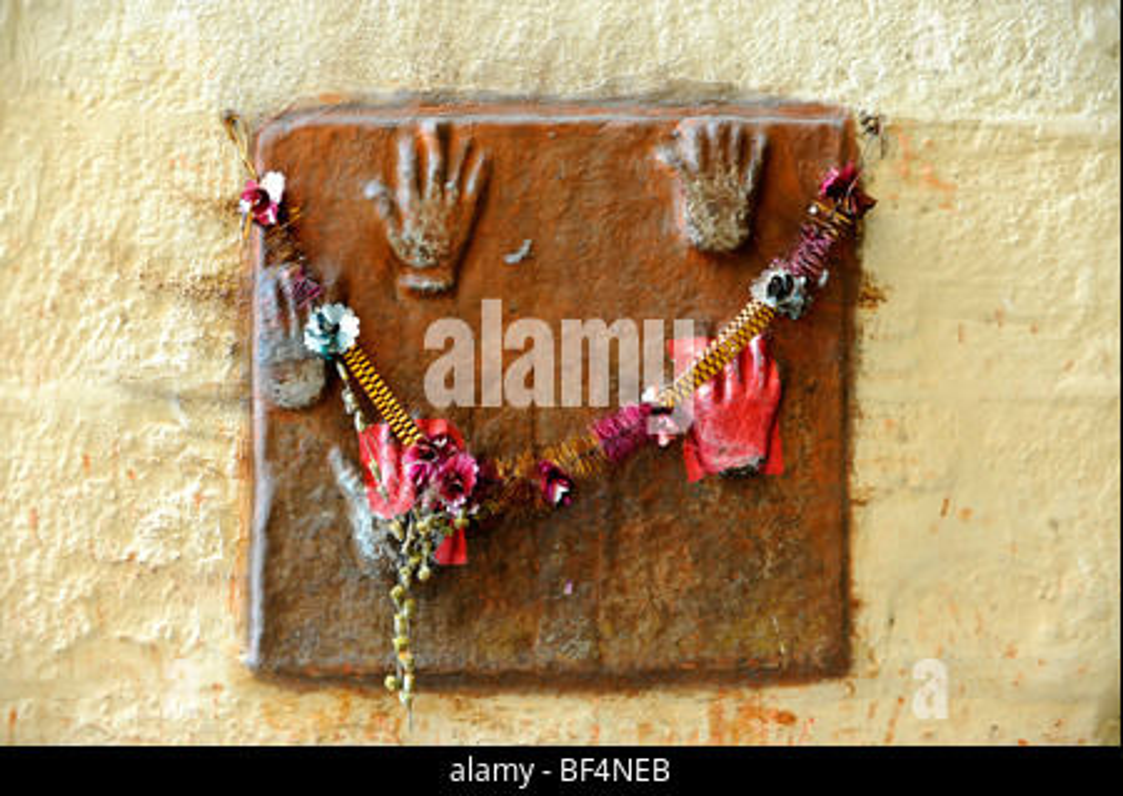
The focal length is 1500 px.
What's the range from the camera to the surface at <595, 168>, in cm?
About 138.6 cm from the camera.
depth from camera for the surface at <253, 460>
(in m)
1.416 m.
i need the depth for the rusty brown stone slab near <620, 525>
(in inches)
That's 55.0 in.
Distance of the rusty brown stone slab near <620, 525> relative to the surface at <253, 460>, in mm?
Approximately 351 mm.
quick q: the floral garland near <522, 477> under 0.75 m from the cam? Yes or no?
no
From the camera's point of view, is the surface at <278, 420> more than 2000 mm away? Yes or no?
no
